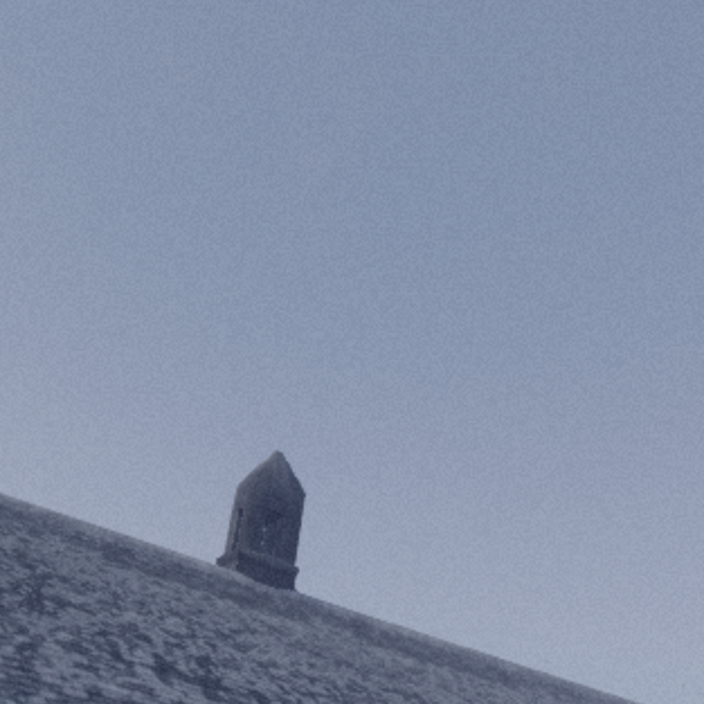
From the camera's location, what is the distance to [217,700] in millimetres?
11778

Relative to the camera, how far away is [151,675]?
37.6 feet

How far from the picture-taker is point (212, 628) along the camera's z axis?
47.5ft

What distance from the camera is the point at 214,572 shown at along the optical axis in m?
17.2

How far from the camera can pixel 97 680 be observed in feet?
34.4

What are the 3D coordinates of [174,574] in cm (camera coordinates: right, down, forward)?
(-428, 543, 1622)

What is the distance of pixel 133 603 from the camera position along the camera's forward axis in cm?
1372

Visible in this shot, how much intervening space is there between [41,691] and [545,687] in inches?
664

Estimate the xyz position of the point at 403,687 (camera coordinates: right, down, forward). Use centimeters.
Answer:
(125, 823, 1664)

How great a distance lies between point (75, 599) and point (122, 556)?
3040 millimetres

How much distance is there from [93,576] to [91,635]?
2.40m

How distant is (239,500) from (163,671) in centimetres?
805

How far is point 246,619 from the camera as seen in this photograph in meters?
15.9

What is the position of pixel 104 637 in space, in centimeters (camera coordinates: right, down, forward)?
(-449, 522, 1187)

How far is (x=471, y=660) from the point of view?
67.4ft

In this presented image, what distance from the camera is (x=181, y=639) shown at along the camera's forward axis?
13.3 m
